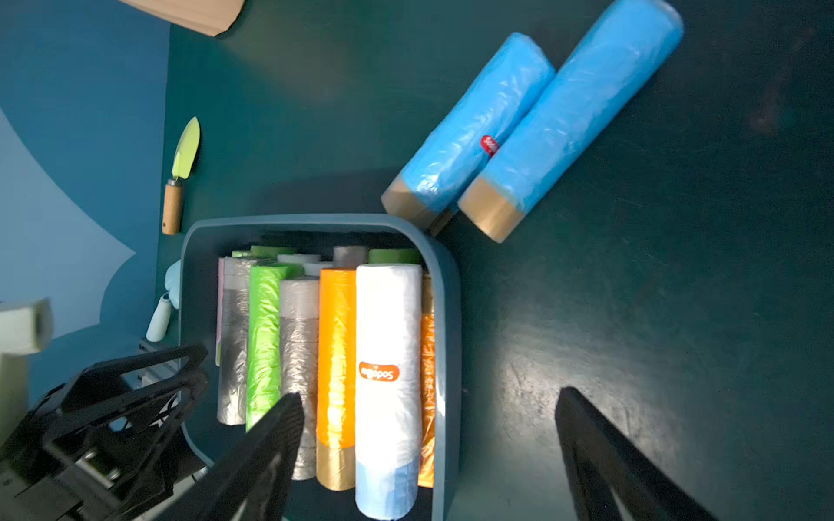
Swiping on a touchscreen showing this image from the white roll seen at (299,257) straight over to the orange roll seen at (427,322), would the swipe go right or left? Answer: Right
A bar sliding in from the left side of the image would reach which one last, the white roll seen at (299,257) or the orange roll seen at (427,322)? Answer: The orange roll
